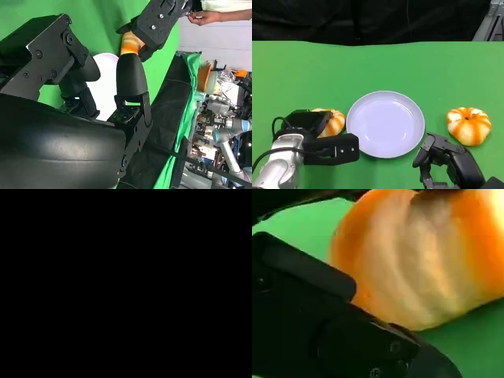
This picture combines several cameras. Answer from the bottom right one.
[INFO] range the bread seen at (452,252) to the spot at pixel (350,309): 5 cm.
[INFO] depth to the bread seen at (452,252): 13 cm.
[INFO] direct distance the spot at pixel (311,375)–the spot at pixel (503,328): 8 cm.
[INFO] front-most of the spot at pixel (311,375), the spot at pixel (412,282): The spot at pixel (311,375).
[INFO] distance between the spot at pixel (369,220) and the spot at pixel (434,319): 4 cm.
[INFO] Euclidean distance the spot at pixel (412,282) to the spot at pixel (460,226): 3 cm.
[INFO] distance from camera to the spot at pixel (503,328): 14 cm.
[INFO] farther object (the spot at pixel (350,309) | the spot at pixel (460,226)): The spot at pixel (460,226).
